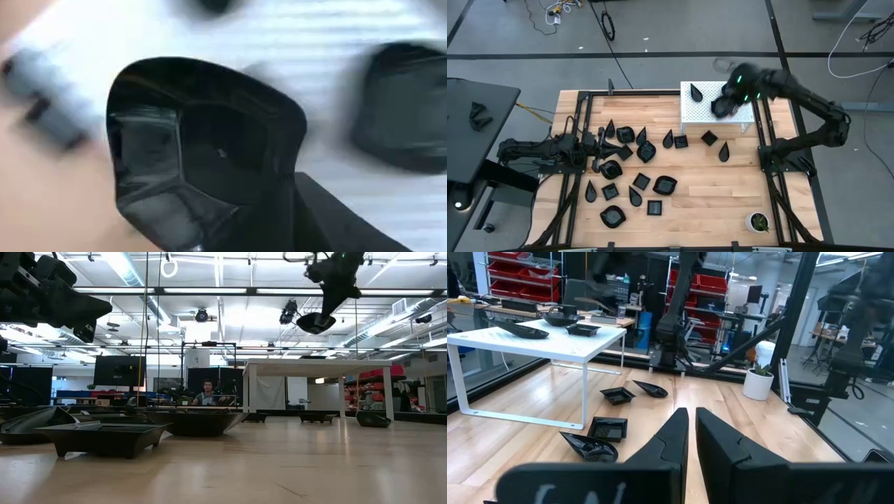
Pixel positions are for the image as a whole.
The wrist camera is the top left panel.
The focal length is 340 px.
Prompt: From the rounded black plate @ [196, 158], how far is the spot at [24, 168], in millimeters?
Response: I get 302 mm.

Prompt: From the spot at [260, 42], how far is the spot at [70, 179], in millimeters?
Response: I get 256 mm.

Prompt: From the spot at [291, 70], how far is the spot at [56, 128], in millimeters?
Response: I get 266 mm.

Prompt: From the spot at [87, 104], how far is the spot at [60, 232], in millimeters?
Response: I get 134 mm.

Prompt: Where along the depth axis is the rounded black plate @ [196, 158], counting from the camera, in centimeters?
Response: The rounded black plate @ [196, 158] sits about 15.0 cm away.

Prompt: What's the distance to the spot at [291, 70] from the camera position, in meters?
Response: Roughly 0.237 m from the viewpoint.

